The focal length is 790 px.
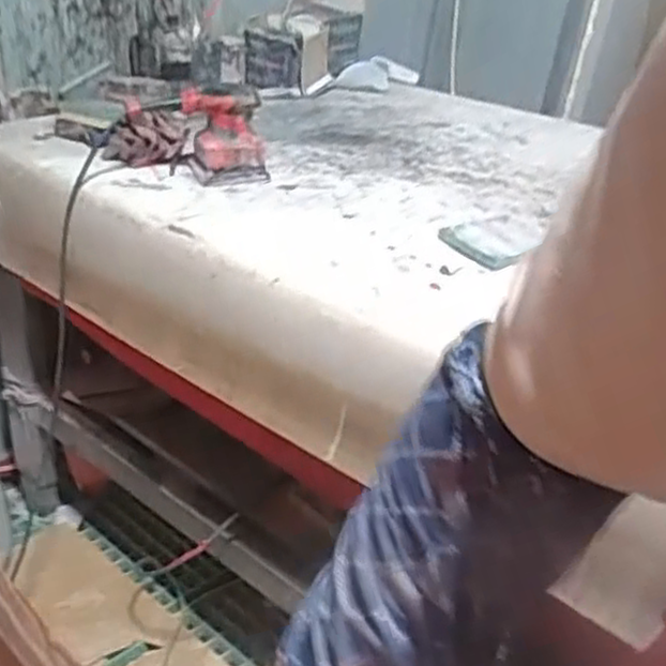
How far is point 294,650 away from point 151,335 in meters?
0.620

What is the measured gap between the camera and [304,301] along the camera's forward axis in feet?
3.016

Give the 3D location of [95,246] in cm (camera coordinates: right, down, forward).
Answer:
(-33.0, -11.4, 108.0)

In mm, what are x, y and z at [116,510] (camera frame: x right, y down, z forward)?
(-458, 373, 1582)

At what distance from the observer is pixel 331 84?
1791 millimetres

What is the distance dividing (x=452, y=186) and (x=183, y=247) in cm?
45.5

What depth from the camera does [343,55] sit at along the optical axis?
184.2cm

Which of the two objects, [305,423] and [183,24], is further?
[183,24]

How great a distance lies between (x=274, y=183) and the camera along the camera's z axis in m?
1.213

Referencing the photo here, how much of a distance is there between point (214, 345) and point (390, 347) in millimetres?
210

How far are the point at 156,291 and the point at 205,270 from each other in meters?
0.067

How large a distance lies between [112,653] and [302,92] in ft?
3.838

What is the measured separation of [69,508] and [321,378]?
905 millimetres

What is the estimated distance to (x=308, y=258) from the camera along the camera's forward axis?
3.173 ft

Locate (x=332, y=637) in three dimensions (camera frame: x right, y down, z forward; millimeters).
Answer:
(-1, 175, 437)

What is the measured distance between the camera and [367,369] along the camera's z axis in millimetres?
865

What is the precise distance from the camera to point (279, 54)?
169.9 centimetres

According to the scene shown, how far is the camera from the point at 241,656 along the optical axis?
4.322 feet

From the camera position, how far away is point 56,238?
3.769ft
